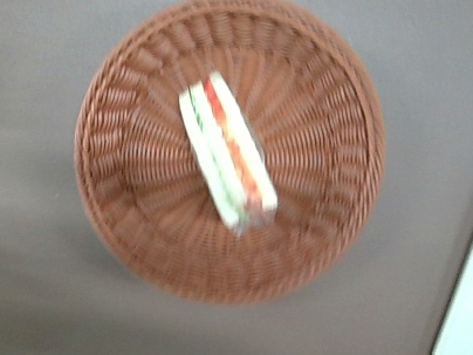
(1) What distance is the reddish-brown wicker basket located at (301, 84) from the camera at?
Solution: Roughly 44.4 cm.
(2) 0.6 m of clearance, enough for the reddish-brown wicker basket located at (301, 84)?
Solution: Yep.
